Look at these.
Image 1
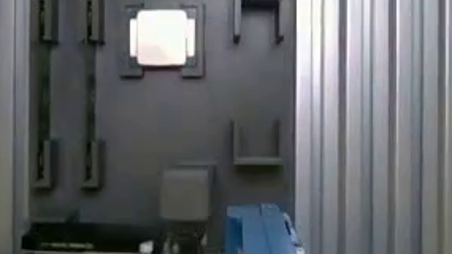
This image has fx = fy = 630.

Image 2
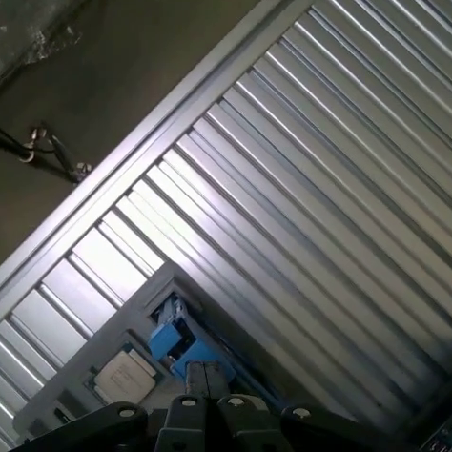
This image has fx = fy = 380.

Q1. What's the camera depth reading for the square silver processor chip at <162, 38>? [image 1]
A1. 47.5 centimeters.

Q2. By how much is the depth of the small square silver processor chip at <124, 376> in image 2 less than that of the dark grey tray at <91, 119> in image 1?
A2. 16.4 centimeters.

